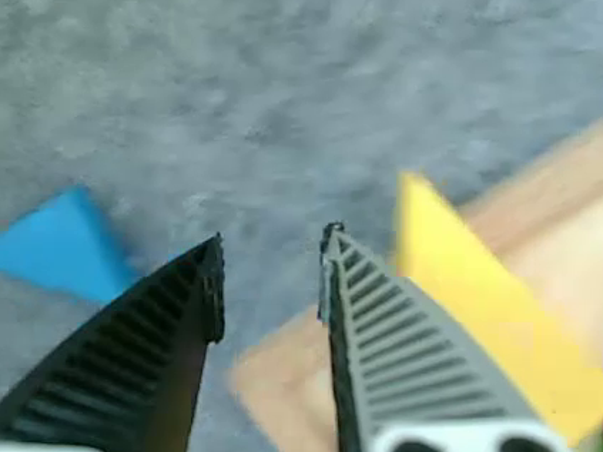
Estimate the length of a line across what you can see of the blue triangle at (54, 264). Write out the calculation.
True span ~ 2.3 cm
Edge pixels: (24, 216), (74, 296)
Span in the image = sqrt((74 - 24)**2 + (296 - 216)**2) = 94 px
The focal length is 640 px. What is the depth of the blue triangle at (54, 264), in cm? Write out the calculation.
Distance = focal length * true span / span in the image = 640 * 2.3 / 94 = 15.7 cm
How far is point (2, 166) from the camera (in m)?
0.164
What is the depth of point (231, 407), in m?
0.163
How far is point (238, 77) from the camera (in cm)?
14.8
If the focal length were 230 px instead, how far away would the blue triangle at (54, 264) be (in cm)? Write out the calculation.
Distance = focal length * true span / span in the image = 230 * 2.3 / 94 = 5.6 cm
